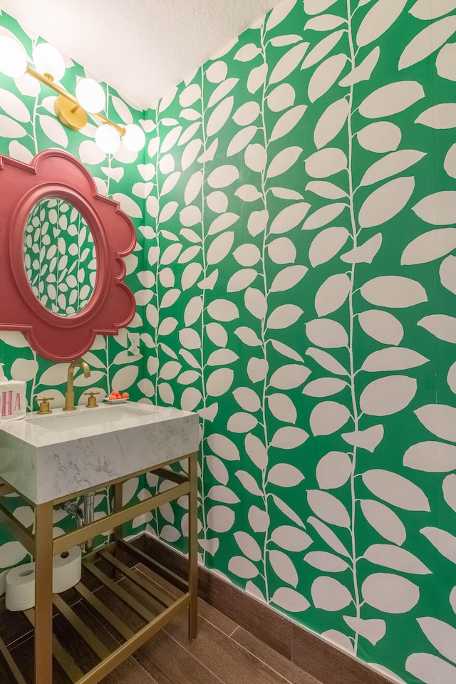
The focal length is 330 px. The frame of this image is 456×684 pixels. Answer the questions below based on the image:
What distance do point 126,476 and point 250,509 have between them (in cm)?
55

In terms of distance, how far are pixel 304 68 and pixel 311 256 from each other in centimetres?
71

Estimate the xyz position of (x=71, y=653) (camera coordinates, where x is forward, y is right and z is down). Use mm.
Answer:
(1224, -576, 1149)

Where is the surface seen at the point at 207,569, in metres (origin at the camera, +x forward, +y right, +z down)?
(1.51, -0.09, 1.04)

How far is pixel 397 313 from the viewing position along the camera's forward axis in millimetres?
1034

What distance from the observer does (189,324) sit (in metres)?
1.63

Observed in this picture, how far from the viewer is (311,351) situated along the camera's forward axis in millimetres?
1207

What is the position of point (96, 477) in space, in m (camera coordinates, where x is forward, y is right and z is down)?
(1.05, -0.41, 0.43)

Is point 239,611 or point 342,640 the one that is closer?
point 342,640

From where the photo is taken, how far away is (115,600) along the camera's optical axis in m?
1.50

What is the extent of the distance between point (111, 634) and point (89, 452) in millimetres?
864

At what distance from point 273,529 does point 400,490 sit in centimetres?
53

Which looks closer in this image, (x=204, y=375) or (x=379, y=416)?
(x=379, y=416)

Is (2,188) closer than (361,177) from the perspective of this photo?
No

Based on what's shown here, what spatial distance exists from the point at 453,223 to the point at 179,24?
1395mm

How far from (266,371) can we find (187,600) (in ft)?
3.10

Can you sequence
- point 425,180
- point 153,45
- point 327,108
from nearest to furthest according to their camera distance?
point 425,180 < point 327,108 < point 153,45

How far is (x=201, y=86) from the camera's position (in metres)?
1.59

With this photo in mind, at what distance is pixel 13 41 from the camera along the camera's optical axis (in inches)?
47.3

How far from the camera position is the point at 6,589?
1309 millimetres

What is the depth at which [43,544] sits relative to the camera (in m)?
0.92

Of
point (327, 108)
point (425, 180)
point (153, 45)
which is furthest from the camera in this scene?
point (153, 45)

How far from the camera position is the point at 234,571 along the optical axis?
142 centimetres
